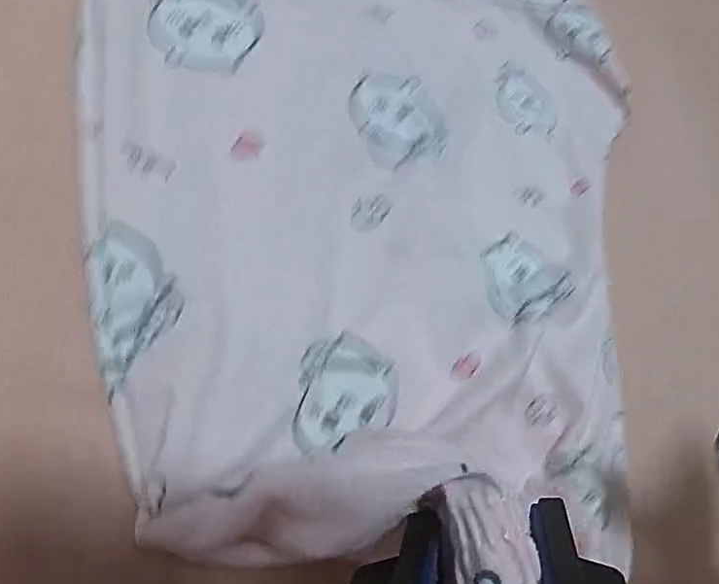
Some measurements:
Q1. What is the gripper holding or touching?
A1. It is pinching a bunched part of a pale pink fabric item printed with cartoon faces.

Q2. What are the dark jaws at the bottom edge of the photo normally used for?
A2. They are used for grasping and moving objects.

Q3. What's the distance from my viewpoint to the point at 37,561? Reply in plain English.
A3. Close to 13.7 cm.

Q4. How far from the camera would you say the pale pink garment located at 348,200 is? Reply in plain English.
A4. The camera is 21.0 cm from the pale pink garment located at 348,200.

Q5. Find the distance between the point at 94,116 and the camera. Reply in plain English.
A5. Roughly 18.3 cm from the viewpoint.

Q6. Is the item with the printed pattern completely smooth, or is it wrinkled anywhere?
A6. It is mostly spread out, but it is wrinkled and bunched up near the bottom.

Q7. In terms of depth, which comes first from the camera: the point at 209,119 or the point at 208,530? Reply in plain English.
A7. The point at 208,530 is closer to the camera.

